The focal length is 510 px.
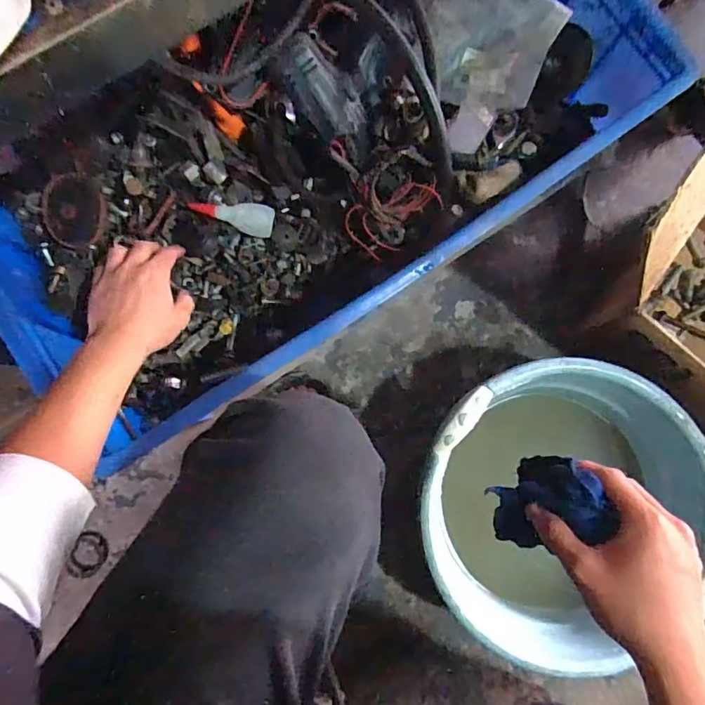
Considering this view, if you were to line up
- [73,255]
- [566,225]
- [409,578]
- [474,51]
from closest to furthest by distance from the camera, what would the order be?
1. [474,51]
2. [73,255]
3. [409,578]
4. [566,225]

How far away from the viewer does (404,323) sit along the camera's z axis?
33.02 inches

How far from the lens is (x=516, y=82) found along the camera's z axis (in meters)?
0.489

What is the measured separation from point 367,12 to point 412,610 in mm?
785

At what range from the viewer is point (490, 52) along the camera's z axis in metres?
0.516

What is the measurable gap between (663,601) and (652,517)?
0.170 ft

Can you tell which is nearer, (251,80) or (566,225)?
(251,80)

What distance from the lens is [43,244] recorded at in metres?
0.581

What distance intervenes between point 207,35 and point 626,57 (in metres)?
0.448

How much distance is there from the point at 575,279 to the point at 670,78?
14.72 inches

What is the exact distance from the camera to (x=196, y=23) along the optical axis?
51.0 centimetres

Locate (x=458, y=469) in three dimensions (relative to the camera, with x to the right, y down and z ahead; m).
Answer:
(0.199, 0.220, 0.952)

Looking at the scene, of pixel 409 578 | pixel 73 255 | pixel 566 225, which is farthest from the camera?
pixel 566 225

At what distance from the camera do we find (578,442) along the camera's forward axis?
0.832 meters

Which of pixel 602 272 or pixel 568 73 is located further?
pixel 602 272

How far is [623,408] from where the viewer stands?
2.349ft

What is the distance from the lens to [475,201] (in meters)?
0.505

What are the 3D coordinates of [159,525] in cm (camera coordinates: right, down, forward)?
(-13.5, 12.1, 35.4)

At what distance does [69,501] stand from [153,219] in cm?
34.8

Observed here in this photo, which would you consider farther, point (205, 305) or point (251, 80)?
point (205, 305)

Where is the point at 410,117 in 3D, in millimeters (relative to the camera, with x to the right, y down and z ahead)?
(61, -247, 533)

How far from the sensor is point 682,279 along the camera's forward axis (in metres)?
0.843

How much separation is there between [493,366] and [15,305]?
2.167 ft
